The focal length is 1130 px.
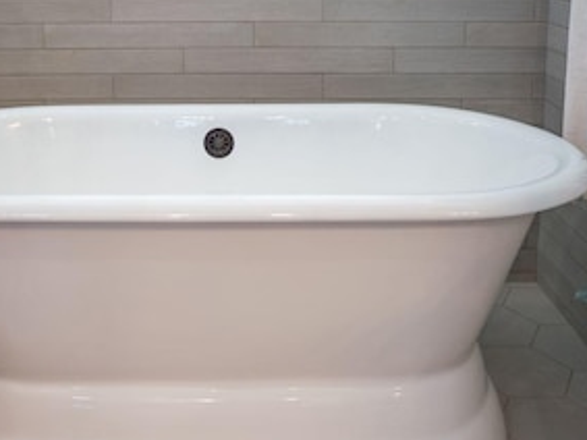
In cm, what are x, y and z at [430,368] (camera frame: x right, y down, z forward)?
(29, 32, 242)

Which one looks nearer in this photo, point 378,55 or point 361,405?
point 361,405

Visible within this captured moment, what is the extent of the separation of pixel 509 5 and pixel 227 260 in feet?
5.59

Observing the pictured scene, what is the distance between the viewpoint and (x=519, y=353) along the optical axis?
3210mm

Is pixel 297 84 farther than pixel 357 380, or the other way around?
pixel 297 84

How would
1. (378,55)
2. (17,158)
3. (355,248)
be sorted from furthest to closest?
1. (378,55)
2. (17,158)
3. (355,248)

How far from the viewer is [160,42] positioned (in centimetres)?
351

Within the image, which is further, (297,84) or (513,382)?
(297,84)

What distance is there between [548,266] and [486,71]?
0.65 m

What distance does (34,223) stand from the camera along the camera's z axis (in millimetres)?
2128

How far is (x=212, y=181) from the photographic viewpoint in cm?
309

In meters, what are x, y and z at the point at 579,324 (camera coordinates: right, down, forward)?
(0.83, 0.31, 3.35)

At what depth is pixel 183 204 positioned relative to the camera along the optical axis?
6.97 feet

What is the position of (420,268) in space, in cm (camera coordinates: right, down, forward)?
(25, 10, 225)

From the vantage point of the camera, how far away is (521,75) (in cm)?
360

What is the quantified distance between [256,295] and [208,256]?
13 centimetres

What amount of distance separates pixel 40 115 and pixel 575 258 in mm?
1607

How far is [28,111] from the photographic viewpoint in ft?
9.92

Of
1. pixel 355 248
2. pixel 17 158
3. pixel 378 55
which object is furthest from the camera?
pixel 378 55

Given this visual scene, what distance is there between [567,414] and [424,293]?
78 cm

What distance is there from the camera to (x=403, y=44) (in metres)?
3.55

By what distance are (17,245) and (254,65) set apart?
5.02 ft

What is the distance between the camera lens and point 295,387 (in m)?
2.39
